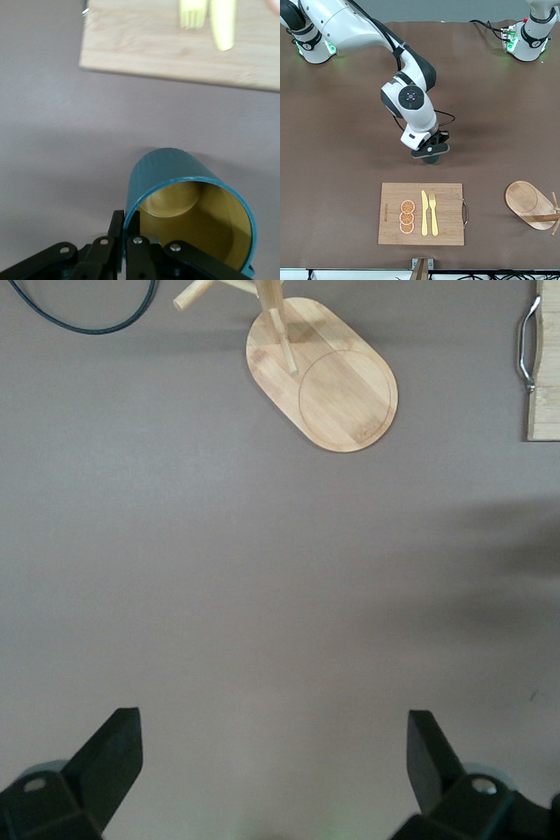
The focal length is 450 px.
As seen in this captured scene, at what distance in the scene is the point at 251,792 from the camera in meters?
0.684

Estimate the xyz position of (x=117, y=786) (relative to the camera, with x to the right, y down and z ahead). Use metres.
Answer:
(-0.049, 0.068, 0.137)

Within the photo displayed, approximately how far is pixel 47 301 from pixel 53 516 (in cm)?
28.0

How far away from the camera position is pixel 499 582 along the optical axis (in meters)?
0.615

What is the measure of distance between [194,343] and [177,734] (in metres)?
0.552

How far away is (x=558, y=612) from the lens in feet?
2.017

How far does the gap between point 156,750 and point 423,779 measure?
64.0 cm

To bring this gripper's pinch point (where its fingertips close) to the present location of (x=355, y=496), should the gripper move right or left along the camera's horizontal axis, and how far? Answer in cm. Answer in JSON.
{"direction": "right", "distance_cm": 10.5}

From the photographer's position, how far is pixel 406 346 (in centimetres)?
58.2

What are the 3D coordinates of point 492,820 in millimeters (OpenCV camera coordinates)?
(44, 54, 90)

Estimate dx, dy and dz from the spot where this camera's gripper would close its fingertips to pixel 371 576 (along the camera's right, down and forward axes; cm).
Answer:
(13.0, -4.2, 46.2)

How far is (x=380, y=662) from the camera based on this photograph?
64.2 cm

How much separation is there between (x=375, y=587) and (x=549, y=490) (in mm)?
270

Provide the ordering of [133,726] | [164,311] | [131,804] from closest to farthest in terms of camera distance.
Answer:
[133,726] < [164,311] < [131,804]

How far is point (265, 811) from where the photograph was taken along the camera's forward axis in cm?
68.7

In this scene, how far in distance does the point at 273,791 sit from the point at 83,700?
0.316m

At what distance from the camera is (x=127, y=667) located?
669 millimetres

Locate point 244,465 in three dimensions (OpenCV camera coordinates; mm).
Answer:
(-47, -127, 617)

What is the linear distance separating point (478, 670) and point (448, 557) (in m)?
0.172

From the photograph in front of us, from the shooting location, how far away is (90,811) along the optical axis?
0.121 meters

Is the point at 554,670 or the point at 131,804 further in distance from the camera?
the point at 131,804

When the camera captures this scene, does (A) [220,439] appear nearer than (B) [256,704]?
Yes

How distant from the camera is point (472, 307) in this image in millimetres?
569

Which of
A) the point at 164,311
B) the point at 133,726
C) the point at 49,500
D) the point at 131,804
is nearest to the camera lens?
the point at 133,726

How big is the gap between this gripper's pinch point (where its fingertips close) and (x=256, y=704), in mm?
523

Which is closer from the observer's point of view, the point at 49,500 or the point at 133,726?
the point at 133,726

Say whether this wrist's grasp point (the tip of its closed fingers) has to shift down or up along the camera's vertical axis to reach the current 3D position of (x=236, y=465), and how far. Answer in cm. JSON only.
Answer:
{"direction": "up", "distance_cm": 19.1}
